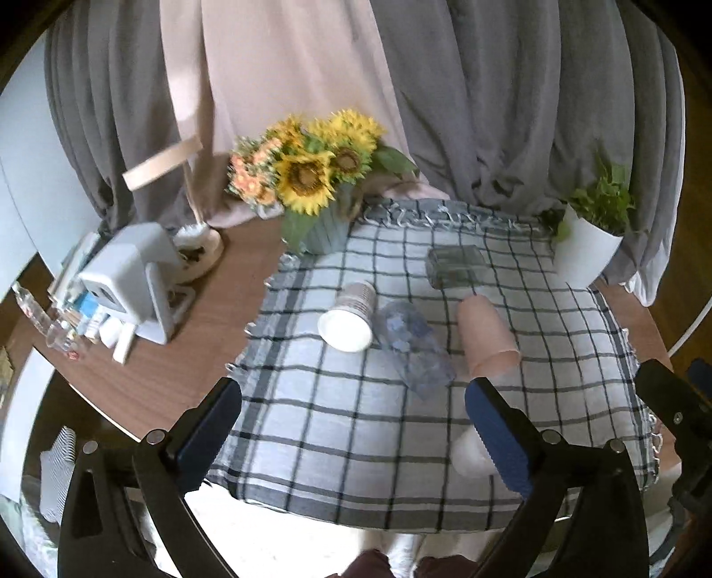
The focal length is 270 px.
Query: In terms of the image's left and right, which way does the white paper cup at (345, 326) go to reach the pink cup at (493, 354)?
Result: Right.
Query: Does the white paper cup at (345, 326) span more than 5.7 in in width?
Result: No.
